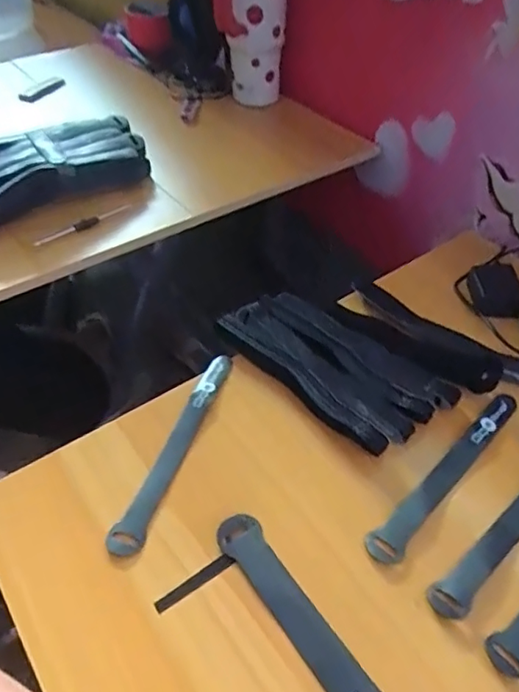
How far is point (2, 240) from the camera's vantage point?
24.45 inches

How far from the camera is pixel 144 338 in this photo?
0.941m

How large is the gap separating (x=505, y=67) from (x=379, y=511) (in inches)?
22.69

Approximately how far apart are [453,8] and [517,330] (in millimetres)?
461

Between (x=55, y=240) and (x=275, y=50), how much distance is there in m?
0.608

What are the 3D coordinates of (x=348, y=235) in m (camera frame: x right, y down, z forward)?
(0.144, -0.177, 0.869)

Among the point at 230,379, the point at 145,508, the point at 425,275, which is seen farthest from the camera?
the point at 425,275

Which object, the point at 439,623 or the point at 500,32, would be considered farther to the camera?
the point at 500,32

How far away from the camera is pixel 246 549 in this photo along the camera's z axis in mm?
381

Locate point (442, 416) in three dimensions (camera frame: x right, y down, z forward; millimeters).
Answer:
(159, 62, 465)

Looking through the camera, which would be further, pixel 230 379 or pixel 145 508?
pixel 230 379

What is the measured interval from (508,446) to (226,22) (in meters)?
0.845

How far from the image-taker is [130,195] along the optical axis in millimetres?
695

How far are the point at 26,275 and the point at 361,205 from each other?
1.680 ft

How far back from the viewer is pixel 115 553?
0.383 metres

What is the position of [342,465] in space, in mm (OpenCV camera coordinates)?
(67, 97, 434)

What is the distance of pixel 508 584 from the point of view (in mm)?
366

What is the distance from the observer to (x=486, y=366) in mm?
490

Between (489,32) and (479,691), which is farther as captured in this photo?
(489,32)

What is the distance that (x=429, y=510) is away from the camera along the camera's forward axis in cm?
40.9

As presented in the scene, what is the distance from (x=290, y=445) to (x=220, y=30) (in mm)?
842

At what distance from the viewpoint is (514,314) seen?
0.582 meters

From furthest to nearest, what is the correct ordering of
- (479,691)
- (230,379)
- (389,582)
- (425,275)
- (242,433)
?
1. (425,275)
2. (230,379)
3. (242,433)
4. (389,582)
5. (479,691)
